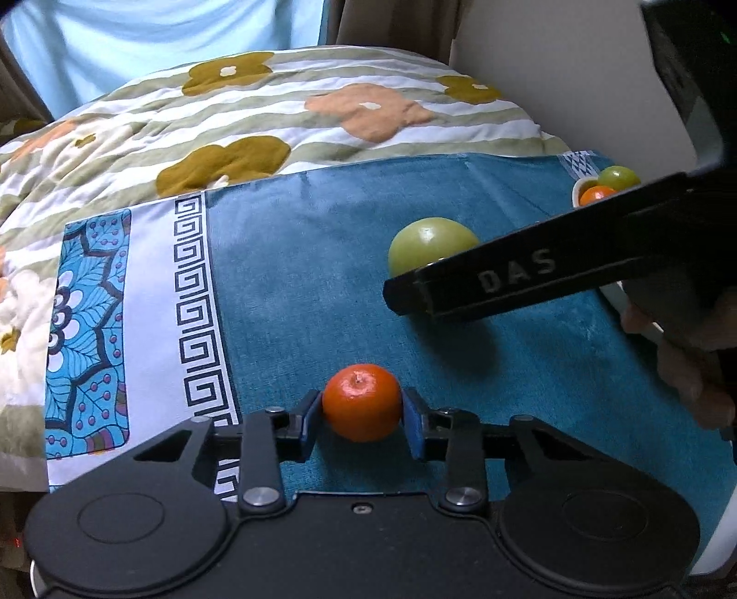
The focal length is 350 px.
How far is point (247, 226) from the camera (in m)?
0.222
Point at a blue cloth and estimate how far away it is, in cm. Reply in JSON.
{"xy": [298, 246], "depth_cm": 21.8}
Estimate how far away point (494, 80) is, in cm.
98.0
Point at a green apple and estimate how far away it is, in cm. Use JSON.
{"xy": [423, 242], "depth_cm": 17.1}
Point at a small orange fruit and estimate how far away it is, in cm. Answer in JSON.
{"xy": [362, 398], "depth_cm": 13.4}
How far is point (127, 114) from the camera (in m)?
0.622
